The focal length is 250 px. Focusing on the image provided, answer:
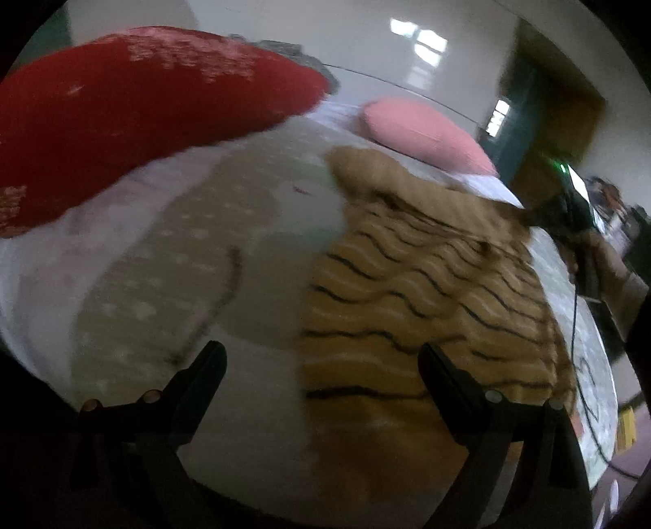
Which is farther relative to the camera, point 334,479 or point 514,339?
point 514,339

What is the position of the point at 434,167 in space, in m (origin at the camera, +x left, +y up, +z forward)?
(-0.321, 0.311, 0.624)

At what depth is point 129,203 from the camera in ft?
0.77

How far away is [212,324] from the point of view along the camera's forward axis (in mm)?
162

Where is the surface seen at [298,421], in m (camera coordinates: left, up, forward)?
(0.015, -0.089, 0.134)

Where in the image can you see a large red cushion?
(121,109)

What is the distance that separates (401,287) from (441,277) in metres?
0.07

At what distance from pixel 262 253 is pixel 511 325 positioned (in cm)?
29.4

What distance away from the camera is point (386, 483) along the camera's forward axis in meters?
0.11

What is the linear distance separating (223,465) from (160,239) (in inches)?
7.86

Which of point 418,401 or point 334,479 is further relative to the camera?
point 418,401

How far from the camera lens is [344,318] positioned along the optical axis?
0.576ft

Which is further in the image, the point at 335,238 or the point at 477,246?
the point at 477,246

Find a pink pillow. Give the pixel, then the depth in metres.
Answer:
(423, 134), 0.548 metres

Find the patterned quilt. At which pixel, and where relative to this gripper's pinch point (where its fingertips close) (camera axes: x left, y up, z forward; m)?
(183, 285), offset (0.110, 0.027, 0.047)

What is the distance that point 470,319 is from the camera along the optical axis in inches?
8.50

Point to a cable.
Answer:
[574, 339]

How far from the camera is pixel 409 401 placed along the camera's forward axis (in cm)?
13.9

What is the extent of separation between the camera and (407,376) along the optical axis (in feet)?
0.50

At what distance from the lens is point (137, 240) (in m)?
0.20

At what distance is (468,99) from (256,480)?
254.5 centimetres
